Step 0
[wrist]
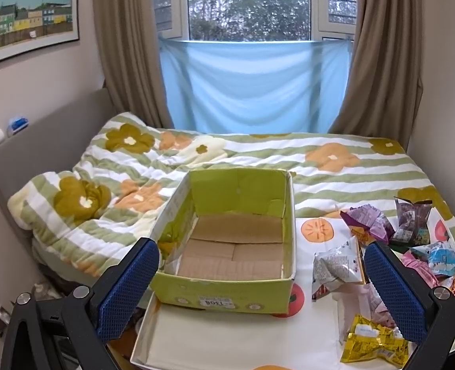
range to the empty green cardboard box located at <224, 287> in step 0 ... 33.3 cm
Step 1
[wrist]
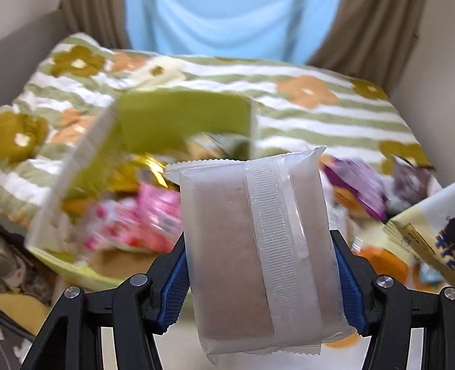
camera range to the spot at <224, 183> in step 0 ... 59.3 cm
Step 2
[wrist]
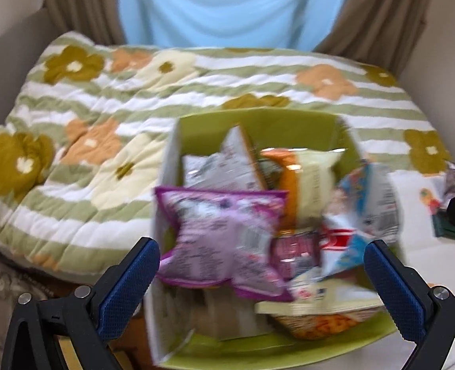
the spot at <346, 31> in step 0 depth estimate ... 121.0 cm
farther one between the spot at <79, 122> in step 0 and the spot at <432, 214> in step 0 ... The spot at <79, 122> in step 0
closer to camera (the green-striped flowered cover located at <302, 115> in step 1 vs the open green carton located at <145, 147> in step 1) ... The open green carton
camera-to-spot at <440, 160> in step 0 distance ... 92.3 cm
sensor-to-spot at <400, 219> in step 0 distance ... 46.6 cm
